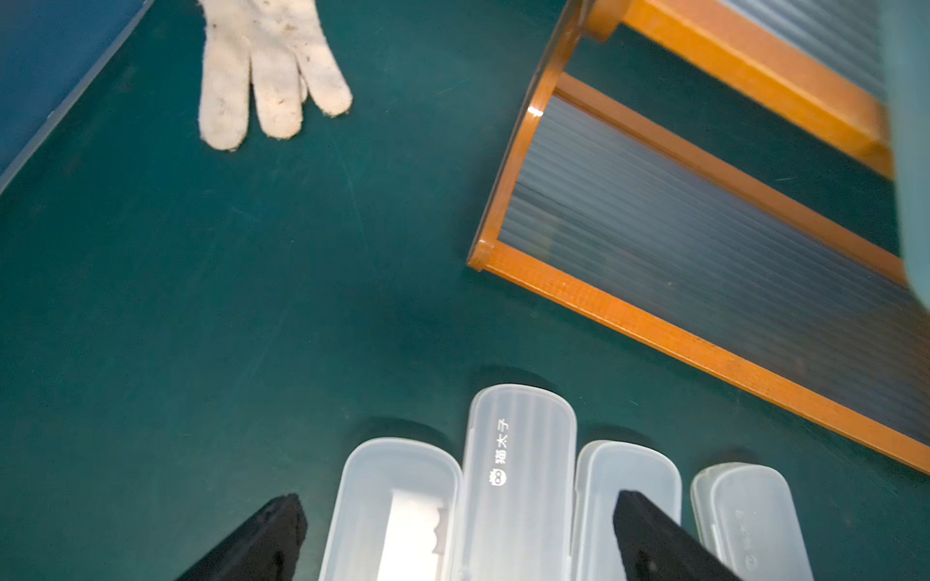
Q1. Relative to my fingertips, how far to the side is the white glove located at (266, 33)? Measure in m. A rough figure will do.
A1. left 0.14 m

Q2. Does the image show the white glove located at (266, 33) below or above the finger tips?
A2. above

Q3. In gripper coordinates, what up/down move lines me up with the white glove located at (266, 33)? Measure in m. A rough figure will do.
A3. up 0.15 m

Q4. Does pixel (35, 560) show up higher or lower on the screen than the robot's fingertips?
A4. lower

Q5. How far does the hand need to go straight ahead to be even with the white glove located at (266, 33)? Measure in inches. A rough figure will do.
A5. roughly 9 in

